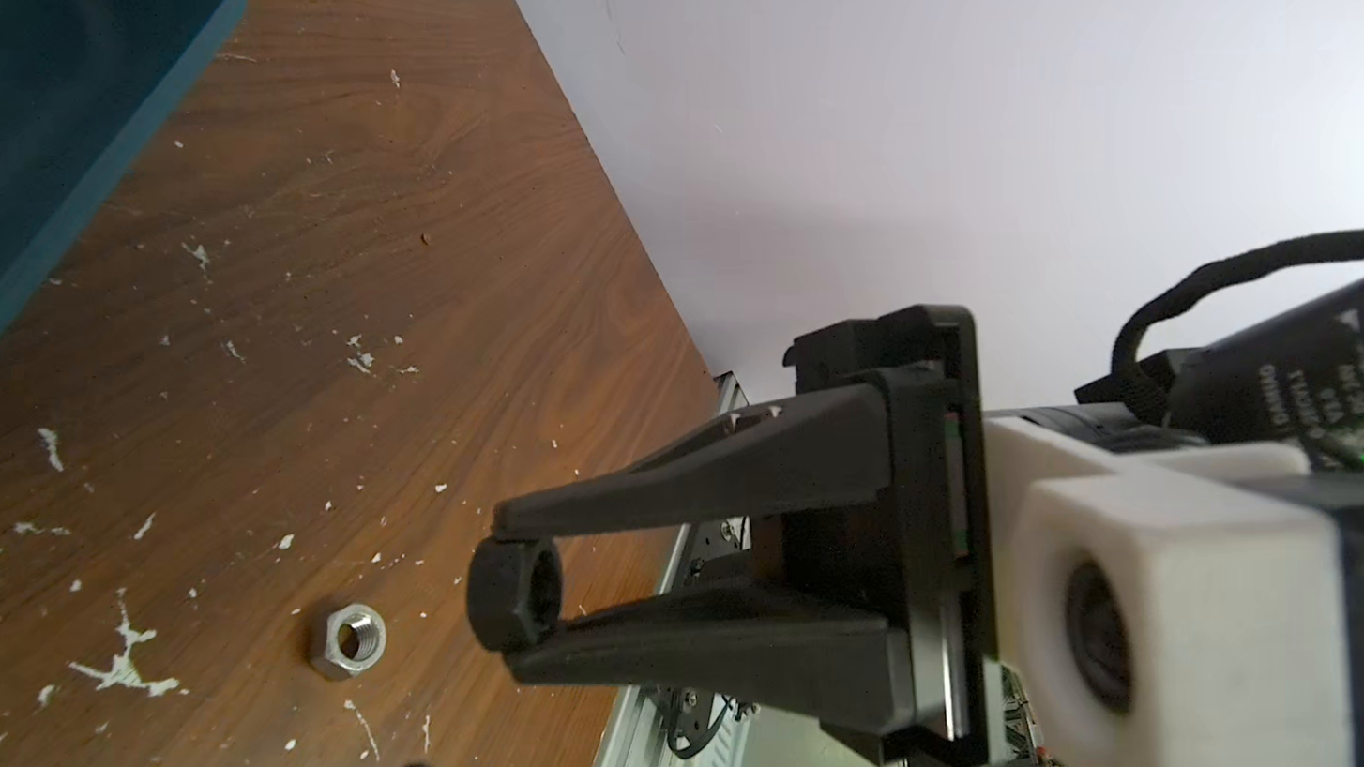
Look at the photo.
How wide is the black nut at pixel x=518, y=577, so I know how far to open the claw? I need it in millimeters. That'd be about 18 millimeters.
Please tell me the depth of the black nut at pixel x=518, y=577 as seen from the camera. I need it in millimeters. Roughly 121 millimeters from the viewpoint.
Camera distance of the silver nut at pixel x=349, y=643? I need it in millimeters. The camera is 247 millimeters from the silver nut at pixel x=349, y=643.
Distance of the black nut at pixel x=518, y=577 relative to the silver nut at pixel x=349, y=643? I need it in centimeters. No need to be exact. About 17 centimeters, straight-line.
